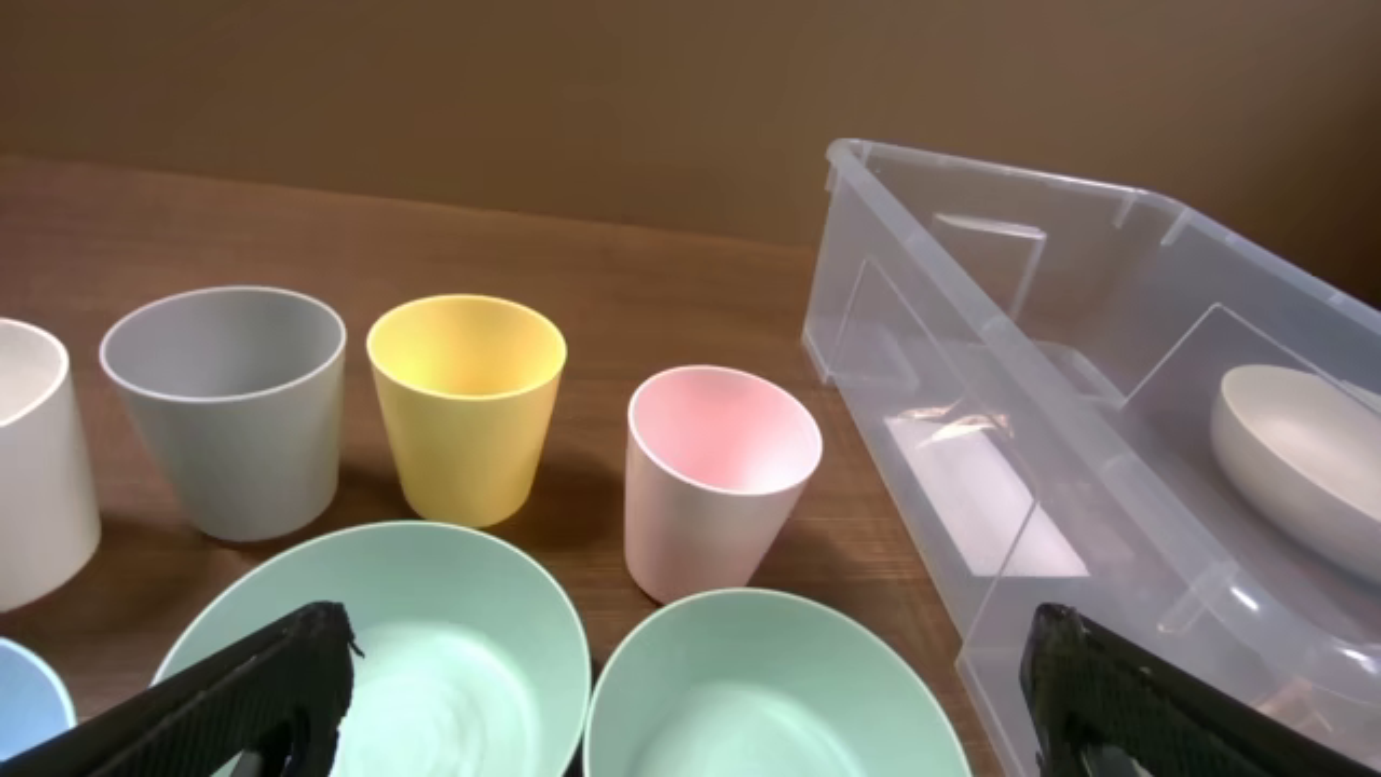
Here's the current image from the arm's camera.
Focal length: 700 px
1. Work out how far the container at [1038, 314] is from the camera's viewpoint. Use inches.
Roughly 21.7 inches.
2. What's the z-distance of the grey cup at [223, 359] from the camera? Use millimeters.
287 millimeters.
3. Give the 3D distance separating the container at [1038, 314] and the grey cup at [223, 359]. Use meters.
Roughly 0.538 meters in a straight line.
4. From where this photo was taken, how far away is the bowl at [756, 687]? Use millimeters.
It's about 263 millimeters away.
